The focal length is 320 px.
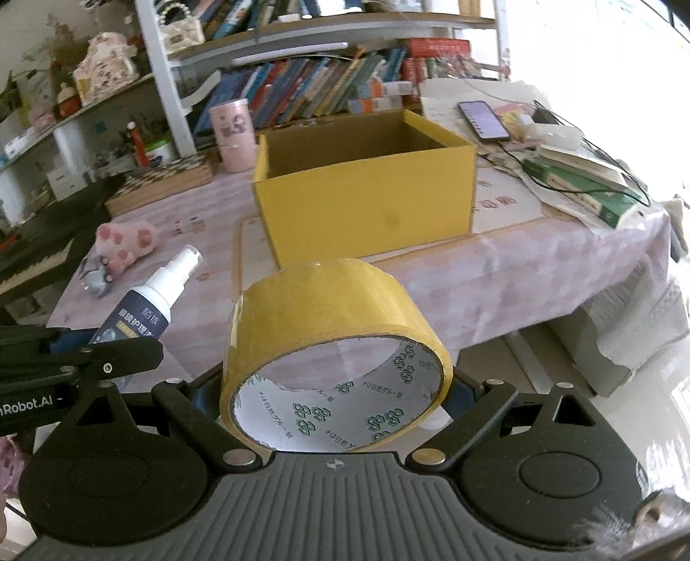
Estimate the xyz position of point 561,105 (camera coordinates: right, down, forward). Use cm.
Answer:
(102.4, -81.6, 100.4)

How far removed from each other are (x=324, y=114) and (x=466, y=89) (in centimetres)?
40.2

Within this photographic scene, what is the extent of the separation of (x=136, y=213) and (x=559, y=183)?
858 mm

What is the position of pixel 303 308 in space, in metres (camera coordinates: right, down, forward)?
(-0.009, 0.006, 0.096)

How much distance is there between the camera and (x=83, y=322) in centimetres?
36.7

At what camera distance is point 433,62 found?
0.760 m

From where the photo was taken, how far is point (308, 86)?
767 mm

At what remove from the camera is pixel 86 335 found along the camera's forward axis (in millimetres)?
148

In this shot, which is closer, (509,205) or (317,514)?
(317,514)

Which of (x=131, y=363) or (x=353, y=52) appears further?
(x=353, y=52)

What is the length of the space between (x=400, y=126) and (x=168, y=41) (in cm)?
62.4

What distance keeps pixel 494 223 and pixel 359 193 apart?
0.676 ft

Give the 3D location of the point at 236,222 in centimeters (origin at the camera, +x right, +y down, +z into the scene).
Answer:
(-15.5, -10.4, 49.3)

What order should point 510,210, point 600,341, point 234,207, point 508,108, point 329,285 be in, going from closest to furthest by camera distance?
point 329,285
point 510,210
point 234,207
point 508,108
point 600,341

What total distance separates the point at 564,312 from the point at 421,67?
77.5 centimetres

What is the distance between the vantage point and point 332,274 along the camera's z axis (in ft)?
0.356

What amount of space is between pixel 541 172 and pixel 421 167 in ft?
1.011

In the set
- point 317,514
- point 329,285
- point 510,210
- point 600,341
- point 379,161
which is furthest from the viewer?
point 600,341

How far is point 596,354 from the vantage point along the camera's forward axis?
76.7 cm

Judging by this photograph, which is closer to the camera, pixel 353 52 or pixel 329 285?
pixel 329 285

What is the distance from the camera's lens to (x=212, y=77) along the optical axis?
662mm

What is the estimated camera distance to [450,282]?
1.185 feet

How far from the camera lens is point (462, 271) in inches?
13.97
